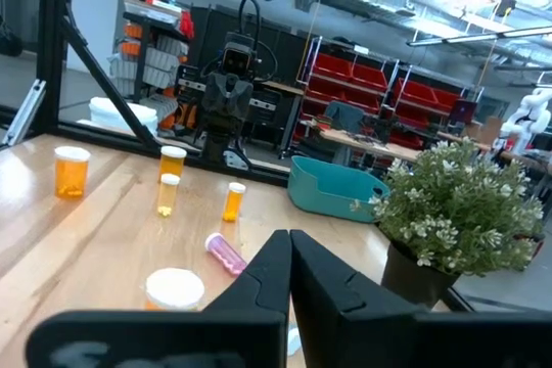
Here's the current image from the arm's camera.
Prompt: If the white cap at (175, 287) stays put and the plant is nudged so they separate, which way is the plant nudged, right or left, as the camera sees it?
Response: right

Prompt: On which side of the plant, right or left as the camera sees it, should a brace go so it doesn't tip when the gripper pulls it sideways?
Response: left

Prompt: Is the gripper's left side, from the camera's view, the side facing the white cap at (175, 287)?
Response: yes

Prompt: In pixel coordinates with the origin at the top-left and y increasing downward, which has the smaller y value: the white cap at (175, 287) or the plant?
Response: the plant

